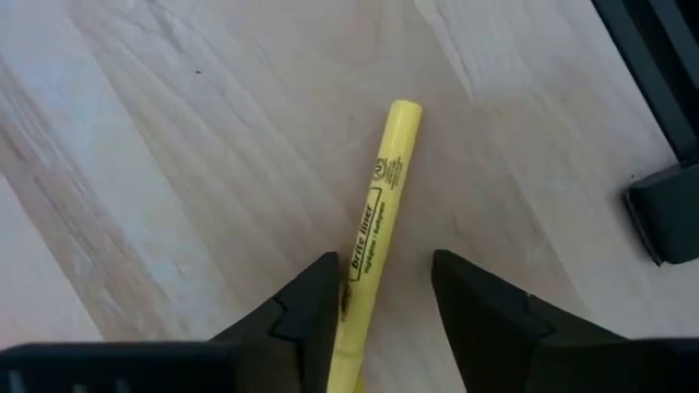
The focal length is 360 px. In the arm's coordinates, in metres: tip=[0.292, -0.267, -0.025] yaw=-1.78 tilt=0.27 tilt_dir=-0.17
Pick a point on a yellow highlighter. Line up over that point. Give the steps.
Yellow highlighter: at (376, 197)
Where the gripper would land: (385, 261)
Gap right in the image ≈ -0.004 m
Gap up in the image ≈ 0.022 m
Image right, in the arm's axes = (cos(yaw), sin(yaw)) = (cos(-1.78), sin(-1.78)) = (-0.208, -0.978)
Image up, in the arm's axes = (-sin(yaw), cos(yaw)) = (0.978, -0.208)
Move = gap right × image right + gap up × image up = -0.004 × (-0.208, -0.978) + 0.022 × (0.978, -0.208) = (0.022, -0.001) m
New position = tip + move = (0.292, -0.267) + (0.022, -0.001) = (0.314, -0.268) m
Length of the move = √(0.022² + (-0.001)²) = 0.022 m
Already lined up (within 0.02 m)? 0.022 ≥ 0.02, so no
